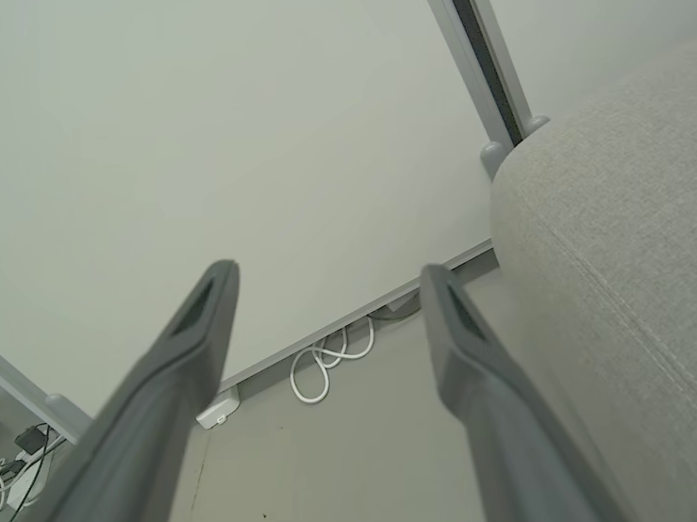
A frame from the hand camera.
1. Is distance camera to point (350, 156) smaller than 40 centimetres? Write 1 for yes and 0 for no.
0
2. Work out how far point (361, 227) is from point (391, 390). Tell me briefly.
Measured point to point, point (361, 227) and point (391, 390) are 28.1 centimetres apart.
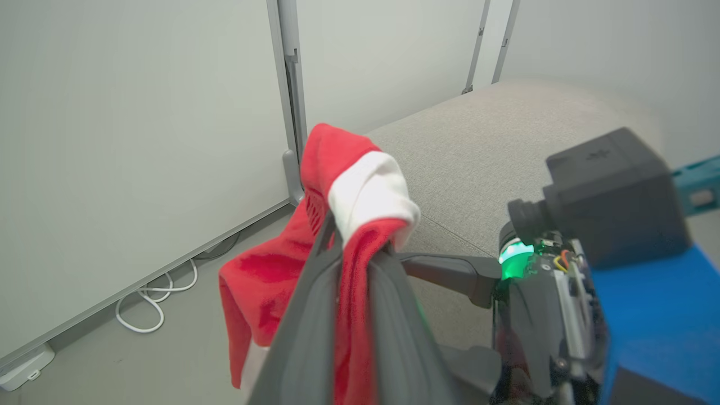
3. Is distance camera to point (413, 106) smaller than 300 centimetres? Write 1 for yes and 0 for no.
1
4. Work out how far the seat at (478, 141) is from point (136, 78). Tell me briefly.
Measured point to point, the seat at (478, 141) and point (136, 78) are 64.7 centimetres apart.
